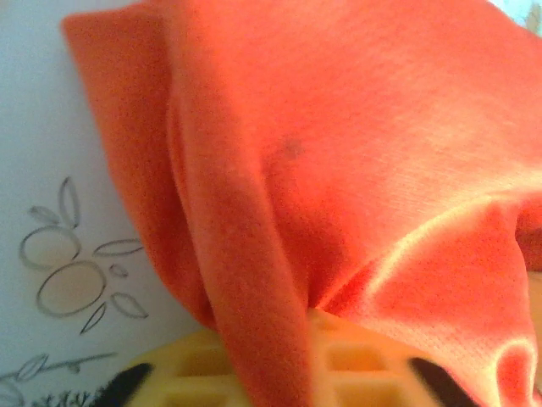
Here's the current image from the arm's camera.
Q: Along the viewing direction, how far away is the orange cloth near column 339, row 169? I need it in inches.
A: 3.4 in
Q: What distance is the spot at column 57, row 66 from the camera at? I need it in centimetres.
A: 6.2 cm
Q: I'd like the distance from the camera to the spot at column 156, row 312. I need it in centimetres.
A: 8.2 cm
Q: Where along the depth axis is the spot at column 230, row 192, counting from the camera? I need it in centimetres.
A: 6.9 cm
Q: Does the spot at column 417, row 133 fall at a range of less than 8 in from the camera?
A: Yes
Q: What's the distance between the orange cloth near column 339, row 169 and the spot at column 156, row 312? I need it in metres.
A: 0.059 m
